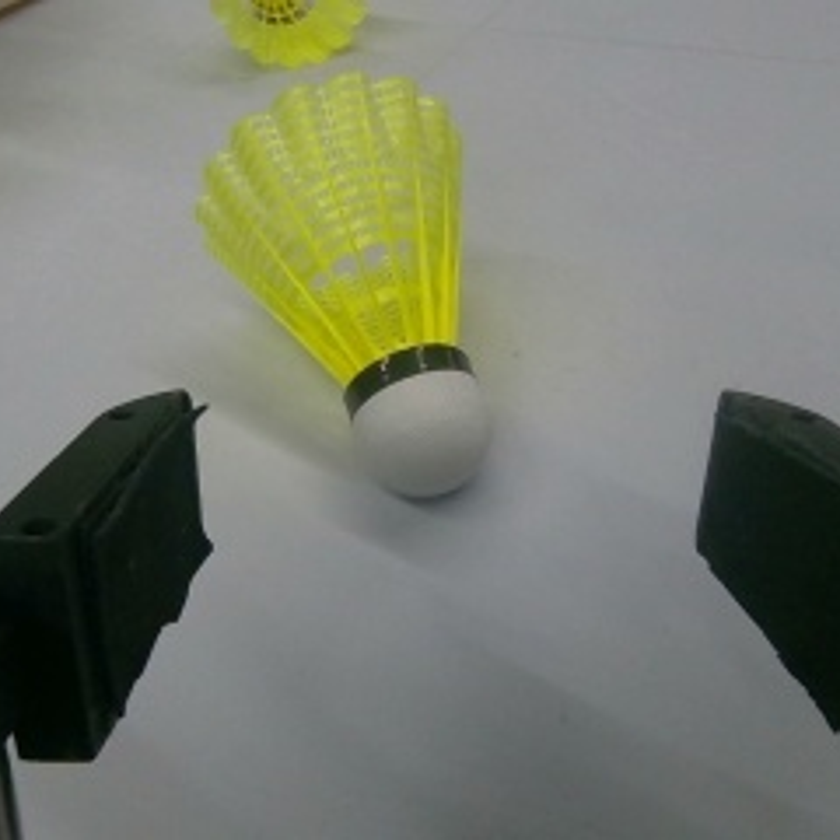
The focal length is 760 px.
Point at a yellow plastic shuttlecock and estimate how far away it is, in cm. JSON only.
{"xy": [327, 208], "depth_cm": 15.2}
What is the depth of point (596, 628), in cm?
13.1
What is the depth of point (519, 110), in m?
0.259
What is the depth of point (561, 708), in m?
0.123
